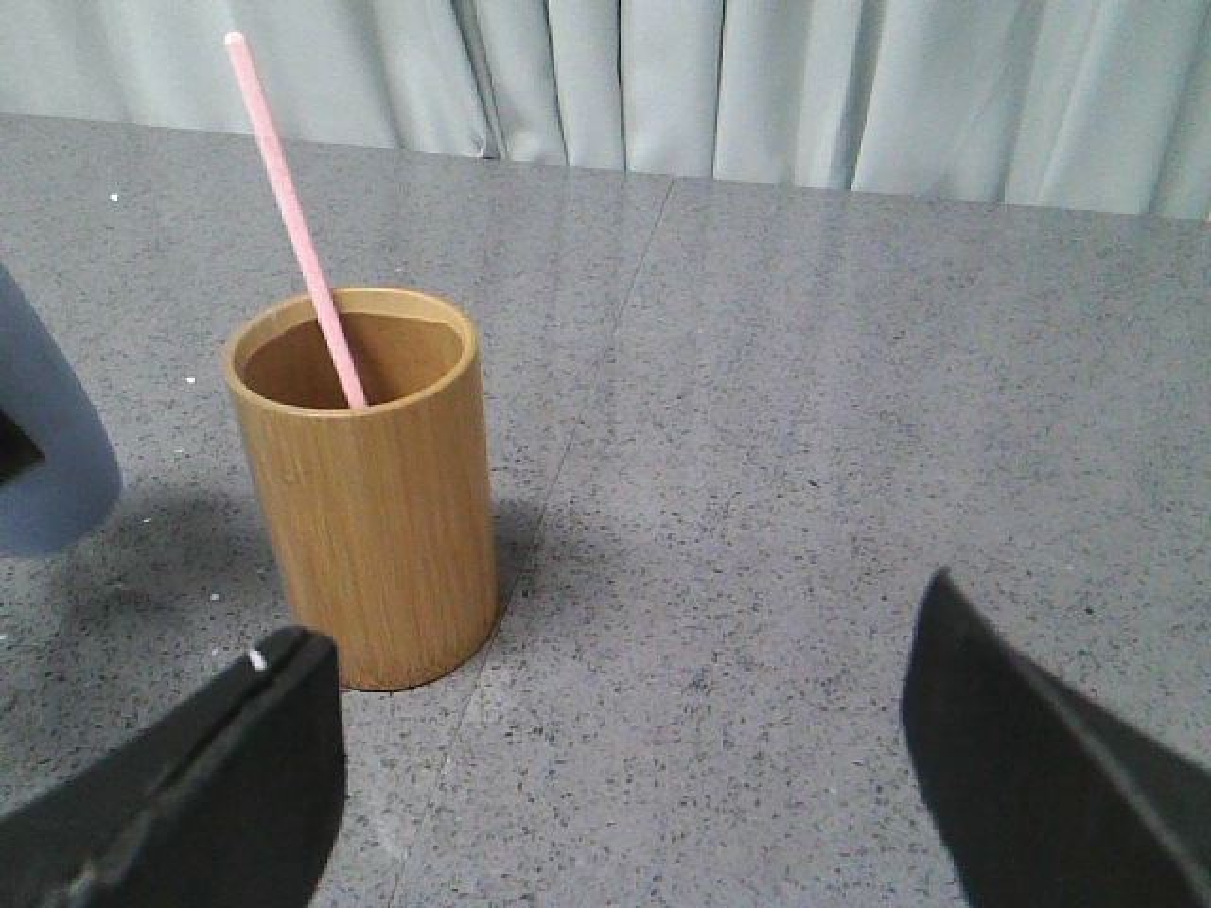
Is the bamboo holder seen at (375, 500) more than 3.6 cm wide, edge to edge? yes
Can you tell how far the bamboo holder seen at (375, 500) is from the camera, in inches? 11.8 in
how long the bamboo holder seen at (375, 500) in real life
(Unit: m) 0.150 m
